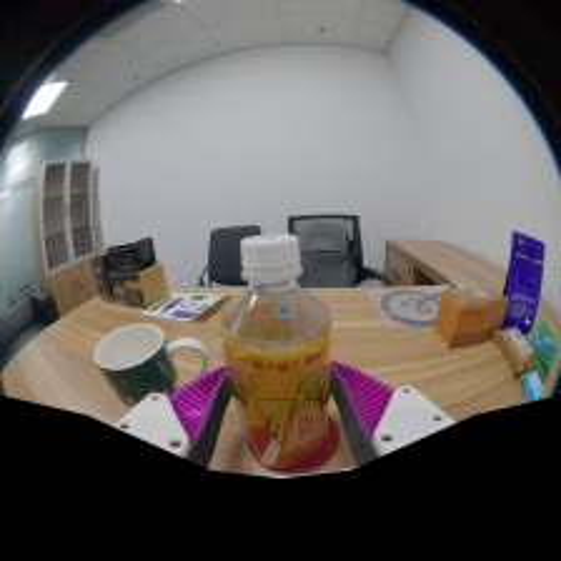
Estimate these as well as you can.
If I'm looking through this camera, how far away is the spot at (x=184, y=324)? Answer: 40.5 cm
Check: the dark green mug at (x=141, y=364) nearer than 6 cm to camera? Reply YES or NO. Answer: NO
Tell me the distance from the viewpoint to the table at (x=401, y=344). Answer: 30.0 cm
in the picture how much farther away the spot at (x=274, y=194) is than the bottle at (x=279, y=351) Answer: 143.7 cm
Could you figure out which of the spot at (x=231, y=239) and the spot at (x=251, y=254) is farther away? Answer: the spot at (x=231, y=239)
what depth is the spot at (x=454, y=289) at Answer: 28.6 cm
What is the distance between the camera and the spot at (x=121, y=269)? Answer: 44.2 cm
